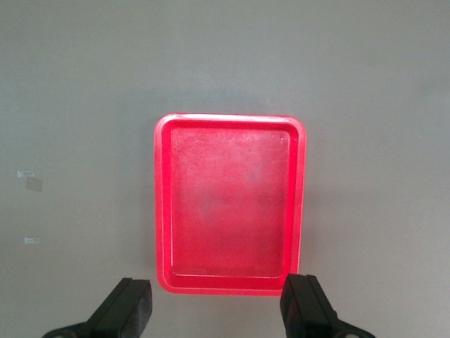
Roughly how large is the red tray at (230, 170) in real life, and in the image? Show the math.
Physical span ~ 33.0 cm
Opposite edges: (226, 294), (230, 115)
Span in pixels = sqrt((230 - 226)**2 + (294 - 115)**2) = 179 px
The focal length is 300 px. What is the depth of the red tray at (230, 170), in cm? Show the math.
Depth = focal length * physical span / span in pixels = 300 * 33.0 / 179 = 55.3 cm
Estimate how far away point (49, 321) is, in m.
0.609
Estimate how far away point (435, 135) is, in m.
0.543
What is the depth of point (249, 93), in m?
0.536
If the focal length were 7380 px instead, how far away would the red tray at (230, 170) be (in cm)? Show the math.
Depth = focal length * physical span / span in pixels = 7380 * 33.0 / 179 = 1360.6 cm
